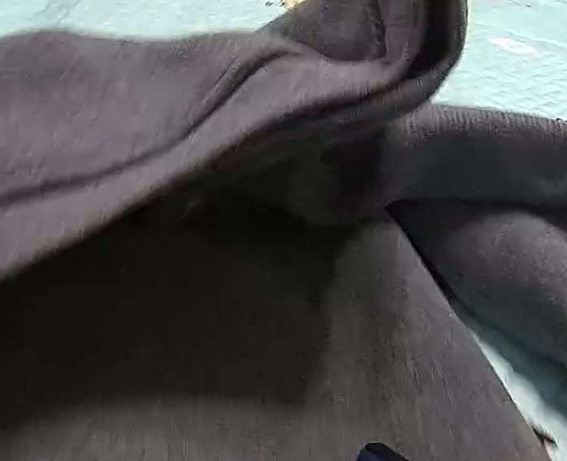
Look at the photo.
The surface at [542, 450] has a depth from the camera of 128 millimetres.
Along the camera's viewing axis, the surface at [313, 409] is 157 millimetres out.
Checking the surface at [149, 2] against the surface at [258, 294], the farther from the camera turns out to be the surface at [149, 2].
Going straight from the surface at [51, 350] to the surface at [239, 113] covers 85 millimetres.
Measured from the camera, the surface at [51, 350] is 159 millimetres away.
